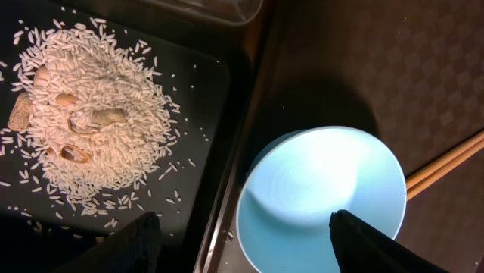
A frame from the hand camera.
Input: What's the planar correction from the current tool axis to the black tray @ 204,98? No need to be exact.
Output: 1 inch left / 1 inch up
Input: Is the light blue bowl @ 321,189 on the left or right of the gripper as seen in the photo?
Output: right
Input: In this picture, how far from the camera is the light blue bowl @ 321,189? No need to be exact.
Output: about 8 inches
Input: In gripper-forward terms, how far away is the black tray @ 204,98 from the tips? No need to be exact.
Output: about 4 inches
